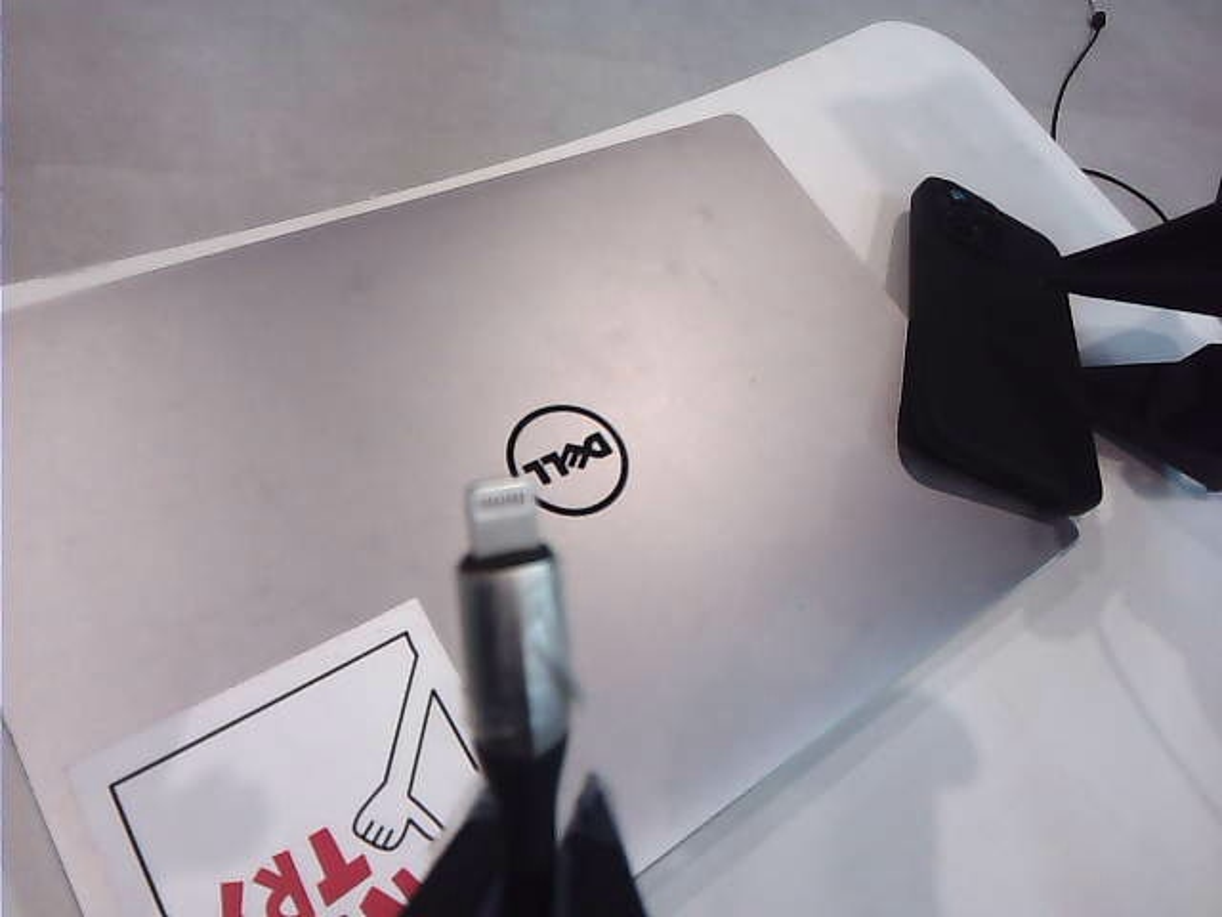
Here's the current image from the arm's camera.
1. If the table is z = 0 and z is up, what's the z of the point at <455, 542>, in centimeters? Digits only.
0.0
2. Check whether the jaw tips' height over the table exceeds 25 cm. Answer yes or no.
no
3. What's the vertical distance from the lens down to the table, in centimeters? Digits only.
24.6
